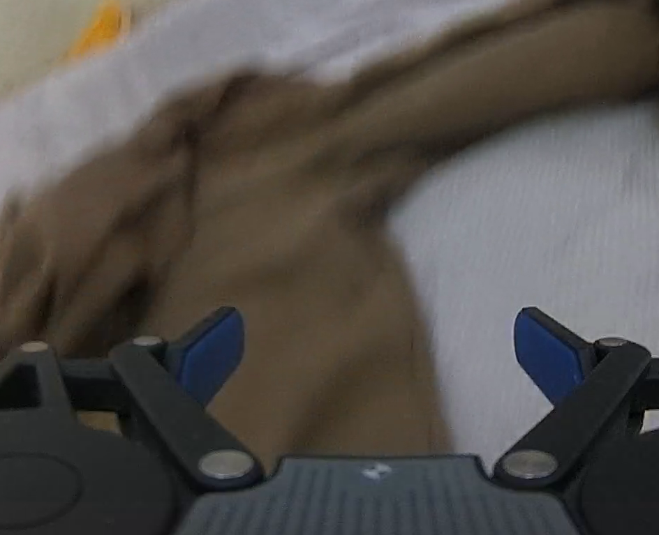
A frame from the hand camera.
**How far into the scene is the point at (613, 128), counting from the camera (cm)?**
35 centimetres.

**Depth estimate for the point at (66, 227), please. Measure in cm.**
33 centimetres.

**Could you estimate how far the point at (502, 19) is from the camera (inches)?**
15 inches.

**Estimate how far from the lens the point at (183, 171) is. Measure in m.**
0.47 metres.

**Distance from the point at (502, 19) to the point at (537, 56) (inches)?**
2 inches.

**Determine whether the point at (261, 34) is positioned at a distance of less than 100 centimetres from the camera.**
Yes.

